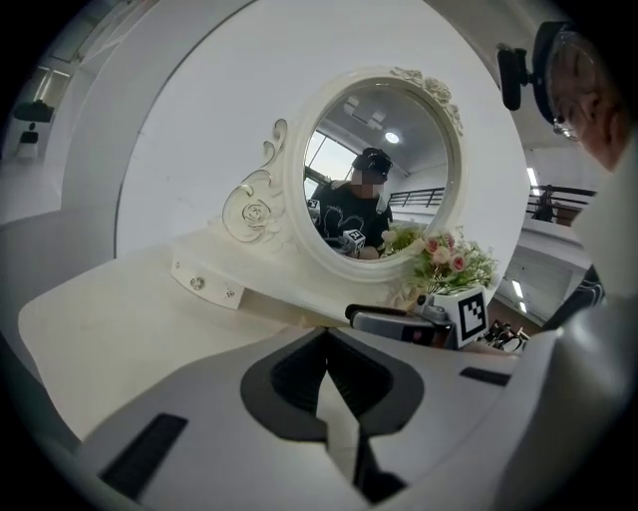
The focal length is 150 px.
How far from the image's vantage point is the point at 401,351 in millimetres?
61

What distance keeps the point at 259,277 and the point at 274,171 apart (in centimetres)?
24.1

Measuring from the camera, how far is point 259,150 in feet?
0.952

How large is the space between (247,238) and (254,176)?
0.147m

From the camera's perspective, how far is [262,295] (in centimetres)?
35.9

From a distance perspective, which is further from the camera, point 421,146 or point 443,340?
point 421,146

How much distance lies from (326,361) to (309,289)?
290 mm

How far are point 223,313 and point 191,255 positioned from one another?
0.430ft

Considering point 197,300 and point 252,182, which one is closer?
point 197,300

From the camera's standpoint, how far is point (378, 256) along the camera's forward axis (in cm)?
43.7

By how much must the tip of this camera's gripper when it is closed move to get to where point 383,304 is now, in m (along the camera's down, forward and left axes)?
(0.104, 0.333, -0.189)

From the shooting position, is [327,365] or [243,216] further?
[243,216]

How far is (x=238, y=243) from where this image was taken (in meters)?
0.345

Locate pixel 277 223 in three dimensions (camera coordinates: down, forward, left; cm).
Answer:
(-7.7, 34.9, 10.4)

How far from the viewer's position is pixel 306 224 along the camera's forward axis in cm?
34.9

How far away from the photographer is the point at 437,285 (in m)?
0.345

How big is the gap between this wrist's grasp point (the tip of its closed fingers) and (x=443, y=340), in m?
0.160

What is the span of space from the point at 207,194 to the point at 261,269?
0.235 m

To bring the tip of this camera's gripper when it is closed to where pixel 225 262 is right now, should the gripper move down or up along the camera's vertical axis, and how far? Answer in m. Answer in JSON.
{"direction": "up", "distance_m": 0.037}

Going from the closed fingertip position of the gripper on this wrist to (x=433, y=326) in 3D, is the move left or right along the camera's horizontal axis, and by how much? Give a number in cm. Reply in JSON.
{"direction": "right", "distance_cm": 12.9}

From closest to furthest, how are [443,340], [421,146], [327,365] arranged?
[327,365] → [443,340] → [421,146]

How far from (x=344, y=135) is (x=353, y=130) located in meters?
0.031

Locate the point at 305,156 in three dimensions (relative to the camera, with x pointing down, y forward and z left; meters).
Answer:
(-0.226, 0.307, 0.035)

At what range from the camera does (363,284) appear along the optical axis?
41.9 centimetres

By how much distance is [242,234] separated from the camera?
33.9 centimetres

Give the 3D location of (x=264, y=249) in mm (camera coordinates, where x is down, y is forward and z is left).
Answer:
(-15, 365, 142)

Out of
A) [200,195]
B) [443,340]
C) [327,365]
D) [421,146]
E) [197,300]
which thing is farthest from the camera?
[421,146]
